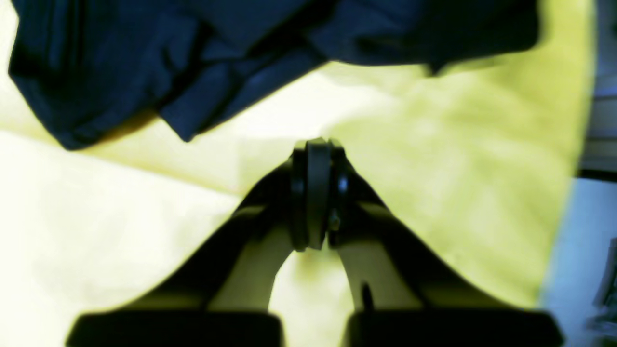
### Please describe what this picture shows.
A black gripper reaches in from the bottom over a pale yellowish surface, with crumpled dark navy fabric lying across the top.

### What's the depth to the spot at (157, 136)? A rough figure will do.
11cm.

### Please report the distance between the lens and the spot at (123, 206). A rough figure will do.
11cm.

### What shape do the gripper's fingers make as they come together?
They taper inward to a narrow point, a bit like an upside-down V.

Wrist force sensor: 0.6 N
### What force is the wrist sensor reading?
The wrist force sensor reads 0.6 N.

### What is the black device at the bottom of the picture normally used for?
Grasping and holding things

### Is the spot at (394, 113) less than 5cm away from where the picture was taken? Return a boolean.
False

### Figure out whether the point at (458, 192) or the spot at (250, 79) is nearer the camera.
The spot at (250, 79).

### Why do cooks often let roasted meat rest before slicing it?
Resting helps the meat keep more of its juices when it is cut.

